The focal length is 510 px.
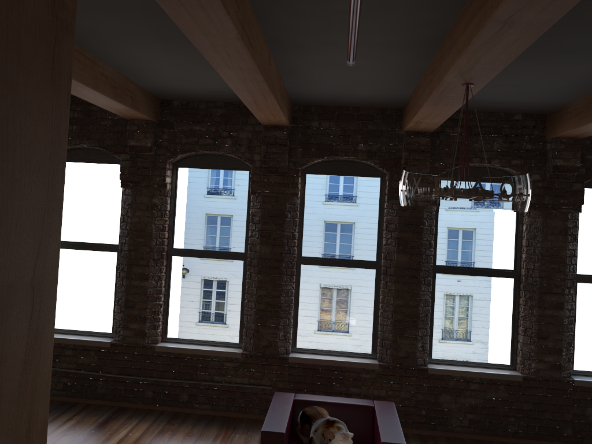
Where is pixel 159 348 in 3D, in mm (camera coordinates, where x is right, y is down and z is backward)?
(-1488, 1645, -5596)

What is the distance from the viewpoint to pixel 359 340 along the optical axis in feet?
18.4

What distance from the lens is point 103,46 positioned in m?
3.84

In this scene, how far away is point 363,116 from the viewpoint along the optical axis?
545 centimetres

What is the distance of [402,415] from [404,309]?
43.9 inches

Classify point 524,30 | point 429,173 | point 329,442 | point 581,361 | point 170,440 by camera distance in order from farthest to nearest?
point 581,361 > point 170,440 > point 329,442 > point 429,173 > point 524,30

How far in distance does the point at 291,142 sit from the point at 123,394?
3320mm

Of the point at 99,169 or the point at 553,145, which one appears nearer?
the point at 553,145

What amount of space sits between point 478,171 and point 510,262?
9.81 feet

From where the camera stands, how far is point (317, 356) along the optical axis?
5.54 meters

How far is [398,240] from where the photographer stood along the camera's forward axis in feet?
17.8

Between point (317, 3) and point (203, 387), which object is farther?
point (203, 387)

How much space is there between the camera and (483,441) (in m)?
5.24

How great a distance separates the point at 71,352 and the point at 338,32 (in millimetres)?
4598

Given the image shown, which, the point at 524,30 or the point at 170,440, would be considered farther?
the point at 170,440

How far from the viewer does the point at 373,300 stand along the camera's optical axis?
18.4ft

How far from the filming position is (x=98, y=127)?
18.7 ft

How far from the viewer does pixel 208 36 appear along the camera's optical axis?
2.68 metres

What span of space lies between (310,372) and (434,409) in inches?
52.7

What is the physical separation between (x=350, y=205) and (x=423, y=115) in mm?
1581

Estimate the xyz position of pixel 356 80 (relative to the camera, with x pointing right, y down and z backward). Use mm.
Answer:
(519, -1012, -4403)

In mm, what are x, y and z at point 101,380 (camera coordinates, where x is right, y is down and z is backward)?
(-2147, 2006, -5653)

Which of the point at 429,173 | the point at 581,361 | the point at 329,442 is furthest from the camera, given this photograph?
the point at 581,361
